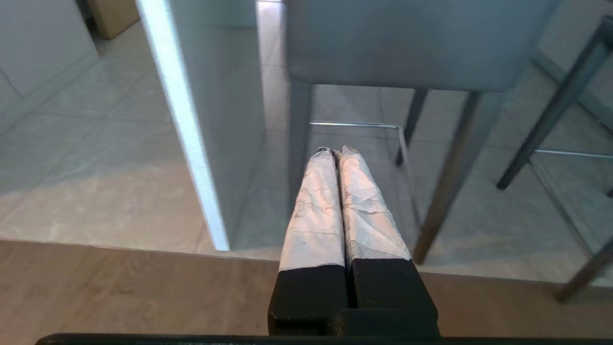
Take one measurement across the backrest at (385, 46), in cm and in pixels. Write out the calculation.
True size ~ 37.4 cm
Opposite edges: (286, 46), (533, 46)
Size in the image = 533 - 286 = 247 px
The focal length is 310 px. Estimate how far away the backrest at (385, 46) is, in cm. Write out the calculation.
Depth = focal length * true size / size in the image = 310 * 37.4 / 247 = 46.9 cm
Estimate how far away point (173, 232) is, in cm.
94.0
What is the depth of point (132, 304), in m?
0.783
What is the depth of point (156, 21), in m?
0.457
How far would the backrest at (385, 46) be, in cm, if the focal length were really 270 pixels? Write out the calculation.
Depth = focal length * true size / size in the image = 270 * 37.4 / 247 = 40.9 cm
